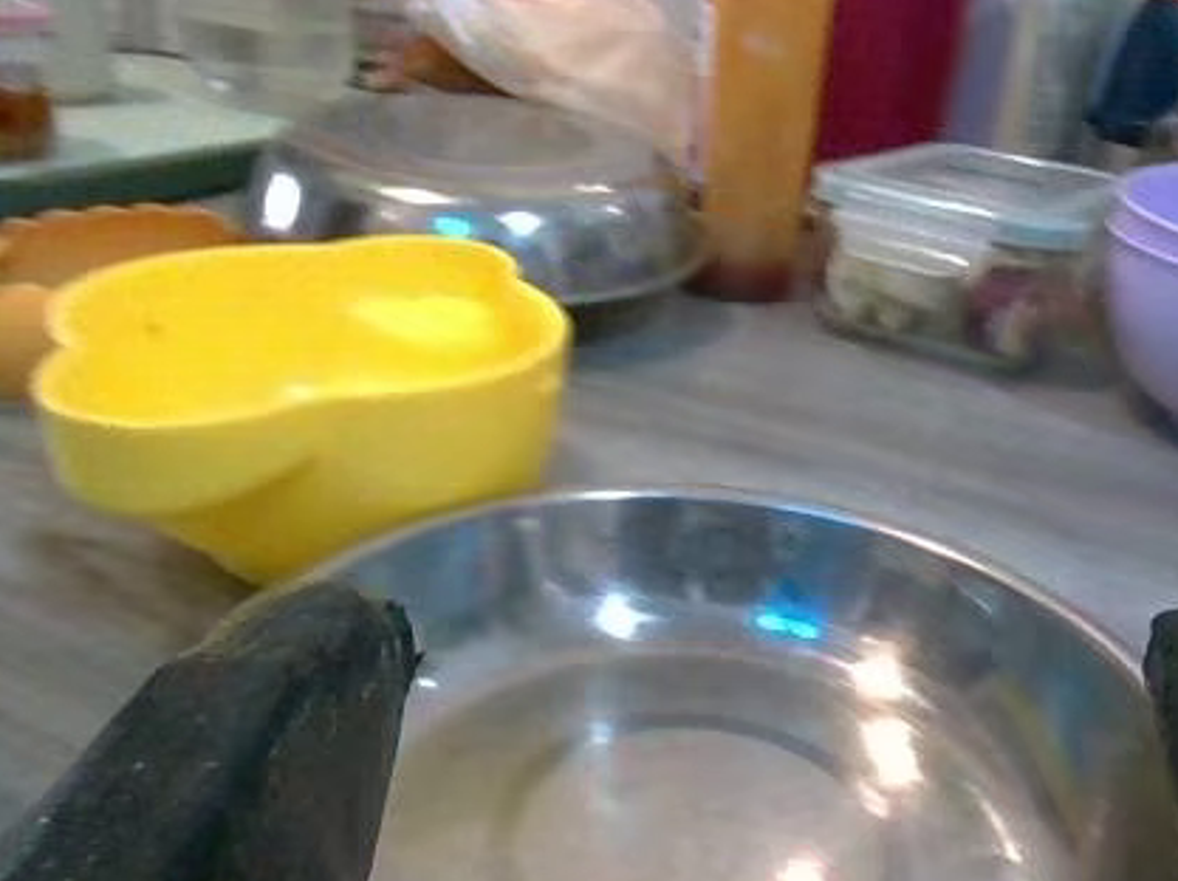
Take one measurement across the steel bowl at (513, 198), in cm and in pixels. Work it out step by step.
True size ≈ 16.1 cm
Edges: (273, 141), (699, 243)
Size in pixels = √((699 - 273)² + (243 - 141)²) = 438 px
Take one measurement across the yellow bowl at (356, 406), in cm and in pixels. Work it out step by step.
True size ≈ 9.6 cm
Edges: (43, 427), (559, 394)
Size in pixels = √((559 - 43)² + (427 - 394)²) = 517 px
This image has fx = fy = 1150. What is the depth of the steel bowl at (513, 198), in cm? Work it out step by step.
Distance = focal length × true size / size in pixels = 1150 × 16.1 / 438 = 42.3 cm
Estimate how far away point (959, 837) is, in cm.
19.9
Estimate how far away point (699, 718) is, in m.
0.22
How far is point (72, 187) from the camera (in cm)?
48.8
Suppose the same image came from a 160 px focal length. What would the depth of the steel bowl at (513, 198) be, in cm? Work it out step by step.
Distance = focal length × true size / size in pixels = 160 × 16.1 / 438 = 5.9 cm
